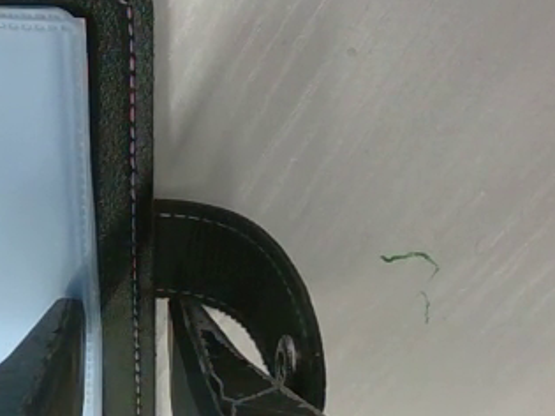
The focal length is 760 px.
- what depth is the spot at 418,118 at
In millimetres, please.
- I'd say 137 millimetres.
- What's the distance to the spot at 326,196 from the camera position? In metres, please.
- 0.143 metres from the camera.
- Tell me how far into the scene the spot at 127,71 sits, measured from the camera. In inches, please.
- Estimated at 5.0 inches.
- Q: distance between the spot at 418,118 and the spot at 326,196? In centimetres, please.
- Close to 2.1 centimetres.
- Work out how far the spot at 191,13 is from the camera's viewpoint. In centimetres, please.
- Around 12.6 centimetres.
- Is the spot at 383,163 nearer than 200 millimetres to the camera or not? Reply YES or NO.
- YES
